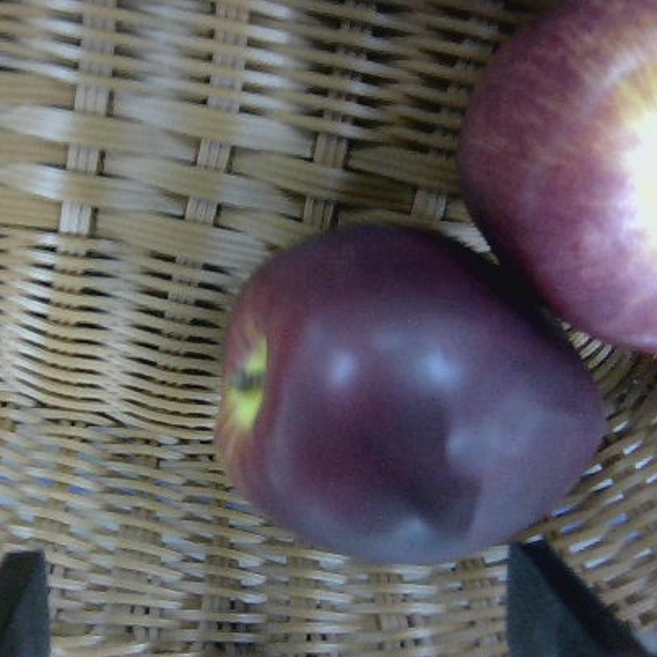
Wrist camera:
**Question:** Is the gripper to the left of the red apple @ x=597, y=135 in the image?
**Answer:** Yes.

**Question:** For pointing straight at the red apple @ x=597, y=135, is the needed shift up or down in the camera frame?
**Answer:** Going by the hand-eye camera, the hand must shift toward the red apple @ x=597, y=135 up.

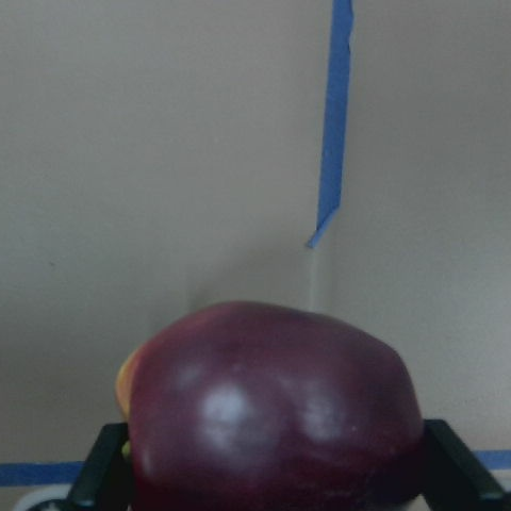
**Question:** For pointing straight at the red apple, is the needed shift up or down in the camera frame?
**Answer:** Going by the hand-eye camera, the hand must shift toward the red apple up.

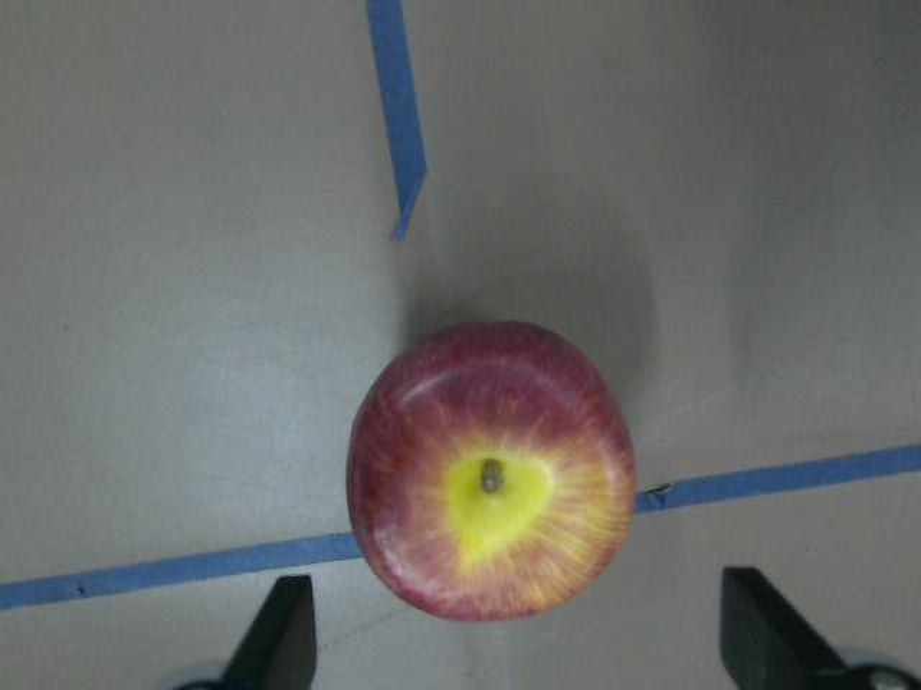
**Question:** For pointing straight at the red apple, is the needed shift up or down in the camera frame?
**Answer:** Going by the hand-eye camera, the hand must shift toward the red apple up.

